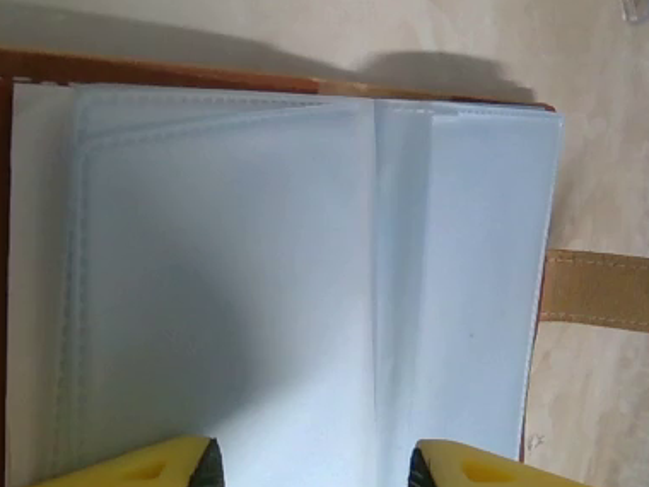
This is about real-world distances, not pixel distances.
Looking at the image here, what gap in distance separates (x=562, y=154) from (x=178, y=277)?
6.06 inches

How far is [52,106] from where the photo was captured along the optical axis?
0.07 m

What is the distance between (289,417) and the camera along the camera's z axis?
4.06 inches

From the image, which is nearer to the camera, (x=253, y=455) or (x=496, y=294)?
(x=253, y=455)

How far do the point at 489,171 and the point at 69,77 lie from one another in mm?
88

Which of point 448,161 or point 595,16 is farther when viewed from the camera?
point 595,16

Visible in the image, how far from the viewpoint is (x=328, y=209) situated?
10.1cm

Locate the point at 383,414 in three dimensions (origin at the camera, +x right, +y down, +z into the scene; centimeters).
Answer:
(1.1, 3.1, 12.5)

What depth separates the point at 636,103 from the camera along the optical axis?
0.834 ft

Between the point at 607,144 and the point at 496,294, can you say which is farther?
the point at 607,144

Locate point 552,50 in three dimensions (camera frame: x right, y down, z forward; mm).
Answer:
(63, -53, 185)

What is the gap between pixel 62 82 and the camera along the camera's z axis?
70 mm

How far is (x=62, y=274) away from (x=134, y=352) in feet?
0.04

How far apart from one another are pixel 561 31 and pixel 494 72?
42 mm

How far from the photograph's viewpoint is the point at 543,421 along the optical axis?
8.95 inches

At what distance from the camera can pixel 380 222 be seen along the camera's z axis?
0.373 feet

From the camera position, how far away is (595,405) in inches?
10.74

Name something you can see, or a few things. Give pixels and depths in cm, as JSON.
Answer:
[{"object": "card holder", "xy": [236, 305], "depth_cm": 9.1}]
